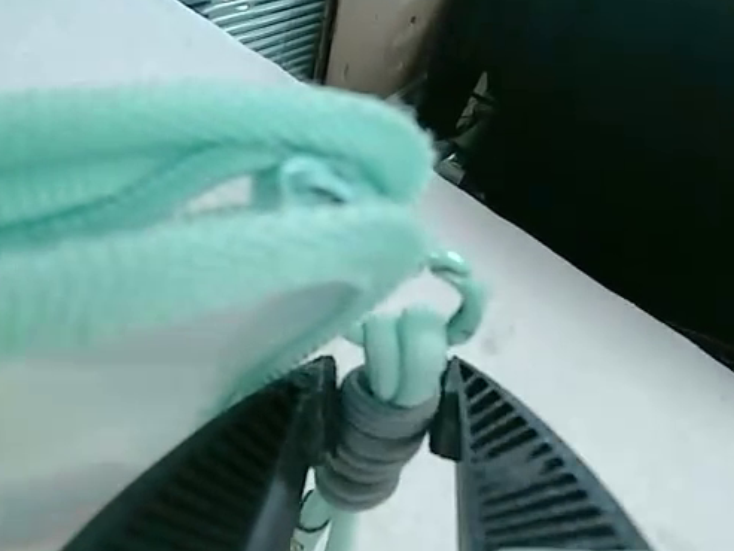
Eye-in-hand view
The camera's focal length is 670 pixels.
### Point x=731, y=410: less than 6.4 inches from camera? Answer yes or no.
no

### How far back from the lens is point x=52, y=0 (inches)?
18.2 inches

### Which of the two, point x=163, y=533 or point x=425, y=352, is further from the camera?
point x=425, y=352

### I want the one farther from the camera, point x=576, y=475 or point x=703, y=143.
point x=703, y=143

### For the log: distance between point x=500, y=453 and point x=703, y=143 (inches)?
14.3 inches

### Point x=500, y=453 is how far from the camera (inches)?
4.1 inches

